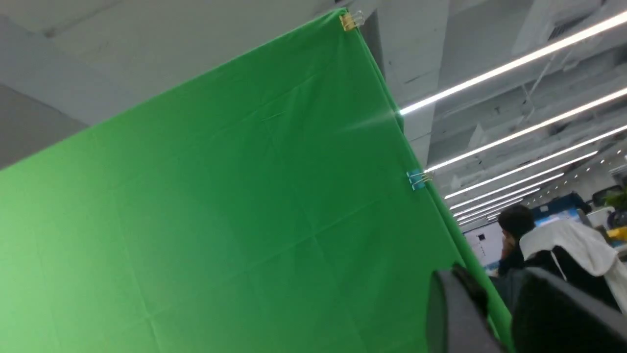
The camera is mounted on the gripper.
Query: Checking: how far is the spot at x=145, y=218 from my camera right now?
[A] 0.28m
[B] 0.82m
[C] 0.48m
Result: [B] 0.82m
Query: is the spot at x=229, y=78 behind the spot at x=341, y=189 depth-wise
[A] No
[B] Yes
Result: [B] Yes
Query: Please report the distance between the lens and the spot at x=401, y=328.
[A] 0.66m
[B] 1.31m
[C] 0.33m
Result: [A] 0.66m
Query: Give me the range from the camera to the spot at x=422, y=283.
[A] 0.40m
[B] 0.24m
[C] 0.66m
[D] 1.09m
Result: [C] 0.66m
